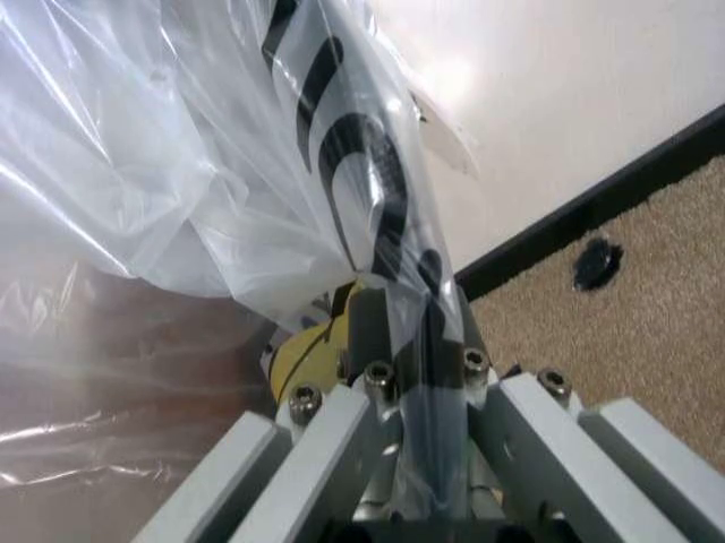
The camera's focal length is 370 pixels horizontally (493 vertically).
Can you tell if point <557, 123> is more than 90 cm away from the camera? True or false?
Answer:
False.
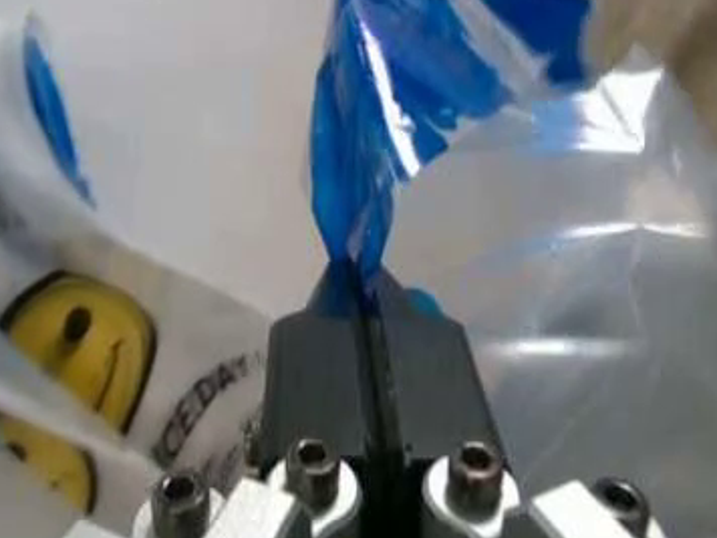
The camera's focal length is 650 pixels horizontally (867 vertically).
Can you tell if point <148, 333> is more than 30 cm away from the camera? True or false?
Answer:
True.
